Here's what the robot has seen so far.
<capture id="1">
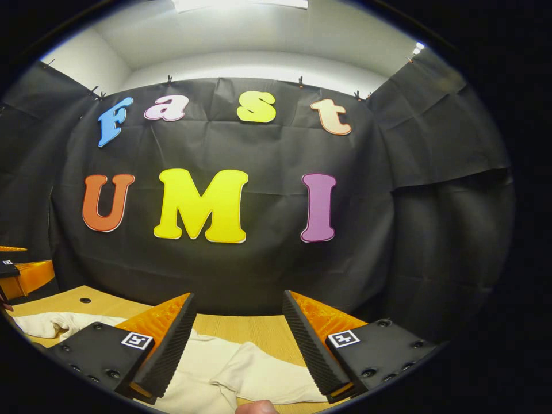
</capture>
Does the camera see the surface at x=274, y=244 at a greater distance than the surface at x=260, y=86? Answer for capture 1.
No.

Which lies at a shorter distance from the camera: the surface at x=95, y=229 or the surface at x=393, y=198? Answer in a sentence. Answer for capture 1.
The surface at x=95, y=229 is nearer the lens.

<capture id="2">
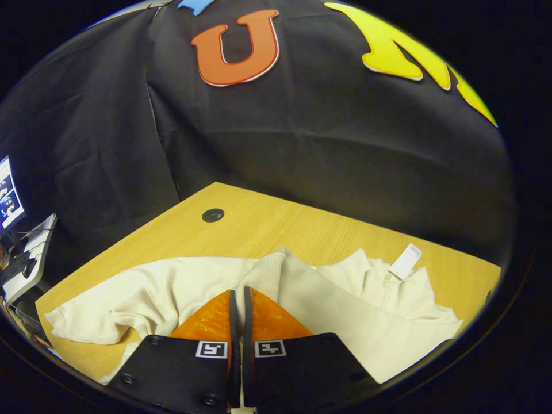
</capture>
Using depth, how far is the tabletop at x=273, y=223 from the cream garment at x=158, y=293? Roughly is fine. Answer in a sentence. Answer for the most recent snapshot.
I get 11 inches.

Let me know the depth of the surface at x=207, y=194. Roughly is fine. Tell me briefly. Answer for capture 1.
Approximately 26 inches.

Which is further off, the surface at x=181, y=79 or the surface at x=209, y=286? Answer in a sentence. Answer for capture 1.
The surface at x=181, y=79 sits farther back.

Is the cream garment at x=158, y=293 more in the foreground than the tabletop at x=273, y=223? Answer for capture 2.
Yes.

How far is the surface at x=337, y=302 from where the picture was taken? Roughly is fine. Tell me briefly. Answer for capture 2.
Roughly 7 inches from the viewpoint.

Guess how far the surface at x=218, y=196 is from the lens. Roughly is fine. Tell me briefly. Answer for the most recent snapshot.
Depth: 20 inches.

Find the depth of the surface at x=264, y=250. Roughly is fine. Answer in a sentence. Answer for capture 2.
It's roughly 13 inches from the lens.

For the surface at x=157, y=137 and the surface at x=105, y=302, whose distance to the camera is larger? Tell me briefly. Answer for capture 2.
The surface at x=157, y=137, I'd say.

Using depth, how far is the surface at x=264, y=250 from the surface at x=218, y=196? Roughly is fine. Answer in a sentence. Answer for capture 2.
My estimate is 10 inches.

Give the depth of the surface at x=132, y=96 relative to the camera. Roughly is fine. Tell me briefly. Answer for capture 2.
Estimated at 17 inches.

